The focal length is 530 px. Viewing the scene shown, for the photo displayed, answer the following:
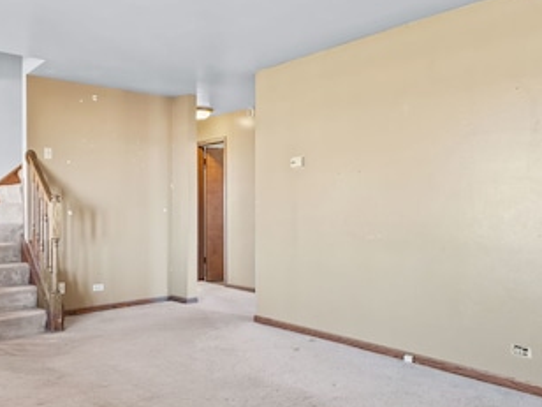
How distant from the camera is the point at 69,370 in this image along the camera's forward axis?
3.83 meters

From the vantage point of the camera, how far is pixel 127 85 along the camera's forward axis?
620cm

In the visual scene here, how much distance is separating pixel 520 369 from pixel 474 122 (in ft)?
5.57

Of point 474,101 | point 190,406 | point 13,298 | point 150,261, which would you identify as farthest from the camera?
point 150,261

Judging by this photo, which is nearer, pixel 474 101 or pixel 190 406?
pixel 190 406

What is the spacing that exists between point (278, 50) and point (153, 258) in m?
3.18

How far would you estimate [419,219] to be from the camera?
4.02 metres

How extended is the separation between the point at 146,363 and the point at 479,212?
2.67 metres

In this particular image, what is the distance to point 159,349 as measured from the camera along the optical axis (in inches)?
173

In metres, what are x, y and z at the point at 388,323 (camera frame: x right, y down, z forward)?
(0.96, 0.97, 4.25)

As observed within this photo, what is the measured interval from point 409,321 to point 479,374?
662mm

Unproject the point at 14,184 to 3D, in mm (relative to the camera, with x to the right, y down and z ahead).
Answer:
(-3139, -235, 6634)

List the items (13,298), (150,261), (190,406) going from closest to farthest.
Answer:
(190,406) < (13,298) < (150,261)

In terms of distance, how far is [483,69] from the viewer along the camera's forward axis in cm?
364

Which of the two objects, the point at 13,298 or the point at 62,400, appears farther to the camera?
the point at 13,298

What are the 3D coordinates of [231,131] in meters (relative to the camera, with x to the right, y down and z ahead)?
(-0.59, -1.11, 8.20)

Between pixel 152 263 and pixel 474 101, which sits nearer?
pixel 474 101

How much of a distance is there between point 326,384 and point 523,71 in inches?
96.5

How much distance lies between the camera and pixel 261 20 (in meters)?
4.04

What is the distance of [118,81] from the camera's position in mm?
6035

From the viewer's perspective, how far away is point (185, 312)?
597cm

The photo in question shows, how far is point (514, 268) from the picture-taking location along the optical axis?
3.44 meters

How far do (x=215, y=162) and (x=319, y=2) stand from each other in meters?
5.23
